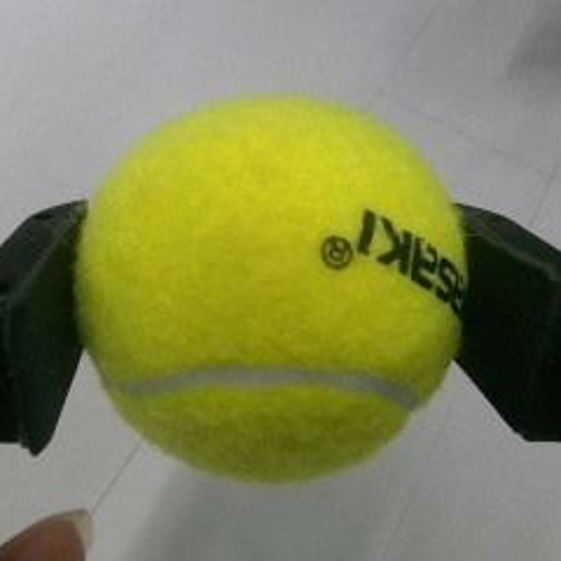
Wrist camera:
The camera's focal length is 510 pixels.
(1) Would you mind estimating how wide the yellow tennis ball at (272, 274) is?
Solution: 69 mm
